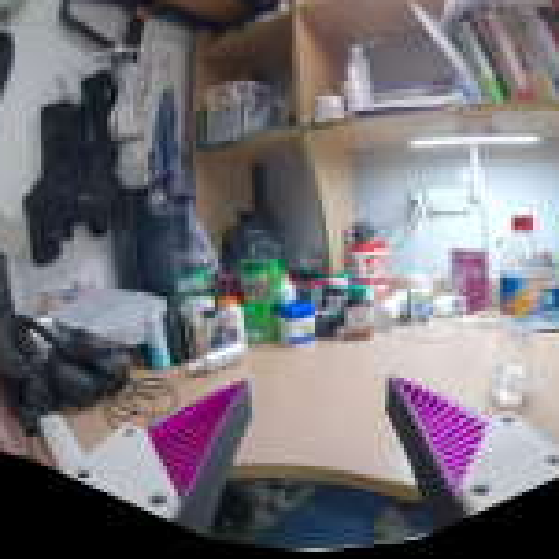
the wooden desk at (316,394) or the dark bag at (75,172) farther away: The dark bag
point (542,279) or point (253,375) farther away: Point (253,375)
point (290,94) or point (331,246) farther away: Point (290,94)
point (253,105) or point (57,231) farther away: Point (253,105)
range to point (83,86): 549 millimetres
real distance point (542,279) to the dark bag at (75,172): 868 millimetres
